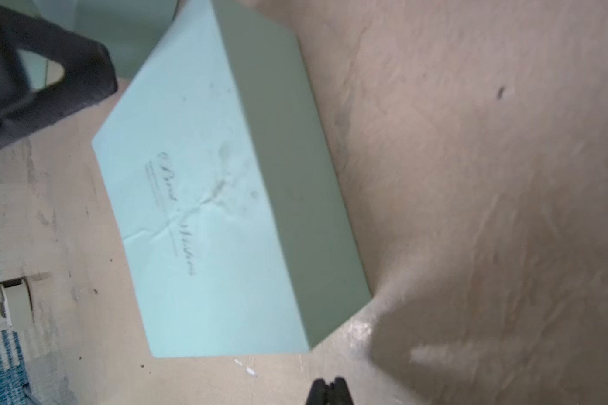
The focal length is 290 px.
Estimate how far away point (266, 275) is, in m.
0.086
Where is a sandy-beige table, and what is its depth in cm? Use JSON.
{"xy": [525, 177], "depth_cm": 7.3}
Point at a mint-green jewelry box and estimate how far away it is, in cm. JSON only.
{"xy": [209, 201], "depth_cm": 9.5}
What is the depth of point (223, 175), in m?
0.089
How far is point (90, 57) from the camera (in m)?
0.109
